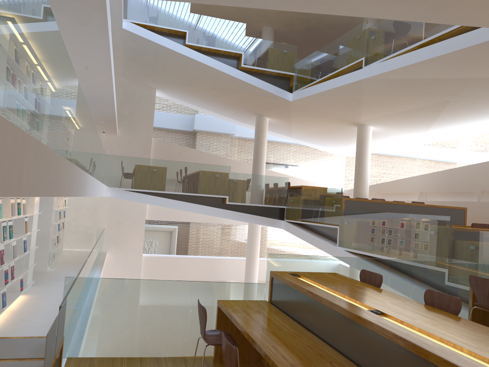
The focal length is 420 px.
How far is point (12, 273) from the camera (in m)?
6.545
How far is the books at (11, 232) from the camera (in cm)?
625.0
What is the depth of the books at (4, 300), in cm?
619.0
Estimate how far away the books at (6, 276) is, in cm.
621.1
